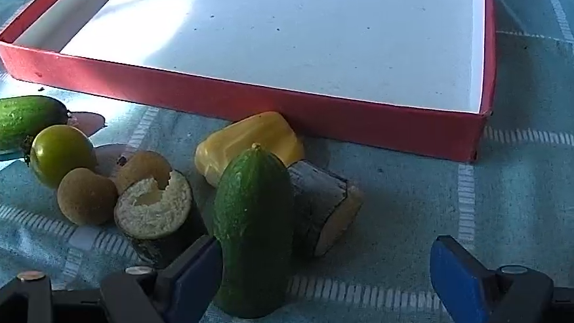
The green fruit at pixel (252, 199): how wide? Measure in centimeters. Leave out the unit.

2.9

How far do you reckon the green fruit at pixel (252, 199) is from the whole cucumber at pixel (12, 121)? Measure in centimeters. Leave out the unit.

16.6

